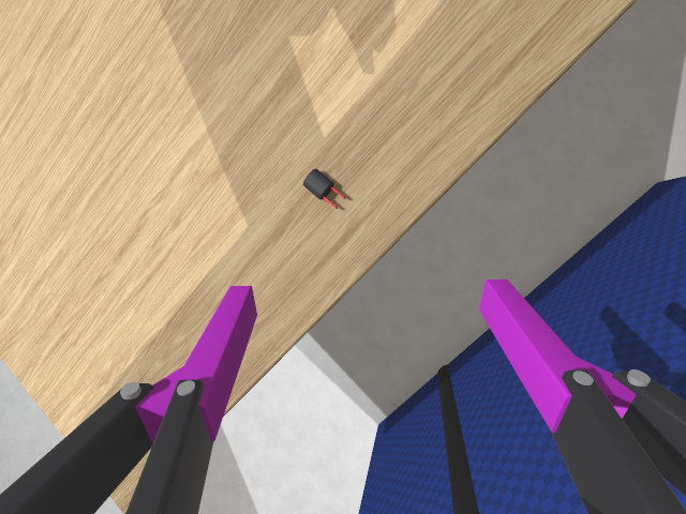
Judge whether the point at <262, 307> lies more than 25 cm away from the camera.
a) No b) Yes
b) Yes
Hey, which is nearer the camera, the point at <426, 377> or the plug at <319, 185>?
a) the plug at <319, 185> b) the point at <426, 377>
a) the plug at <319, 185>
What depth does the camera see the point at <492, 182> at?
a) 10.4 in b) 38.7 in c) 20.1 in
b) 38.7 in
